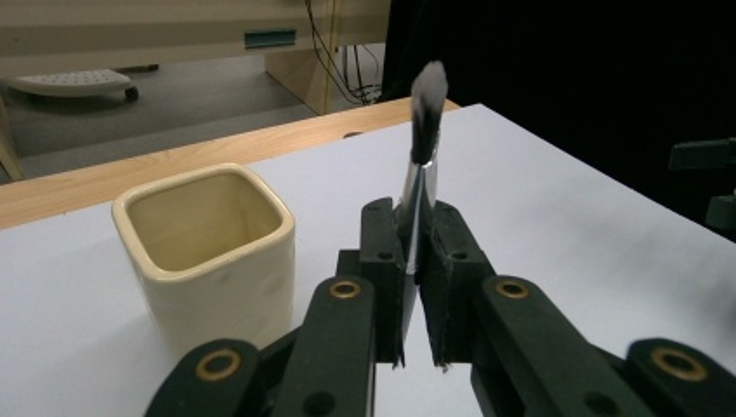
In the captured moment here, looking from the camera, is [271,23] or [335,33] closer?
[271,23]

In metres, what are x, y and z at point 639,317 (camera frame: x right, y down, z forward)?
(0.245, 0.098, 0.338)

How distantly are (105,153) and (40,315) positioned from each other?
1321mm

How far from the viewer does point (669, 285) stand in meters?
0.374

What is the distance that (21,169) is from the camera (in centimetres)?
121.3

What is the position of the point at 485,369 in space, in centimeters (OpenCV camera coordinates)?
(2.3, 3.1, 7.3)

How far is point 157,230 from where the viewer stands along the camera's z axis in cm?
23.2

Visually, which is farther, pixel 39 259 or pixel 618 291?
pixel 618 291

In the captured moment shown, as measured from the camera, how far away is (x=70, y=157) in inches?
50.92

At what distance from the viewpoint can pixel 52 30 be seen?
3.414 feet

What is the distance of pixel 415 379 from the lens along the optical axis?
0.866 ft

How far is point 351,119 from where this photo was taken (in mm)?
580

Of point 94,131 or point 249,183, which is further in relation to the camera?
point 94,131

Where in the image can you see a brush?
(422,164)

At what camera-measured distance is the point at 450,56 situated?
1398mm

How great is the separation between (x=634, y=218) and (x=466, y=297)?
488 millimetres

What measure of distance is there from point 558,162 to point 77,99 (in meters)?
1.858

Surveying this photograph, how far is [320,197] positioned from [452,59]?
1192 millimetres
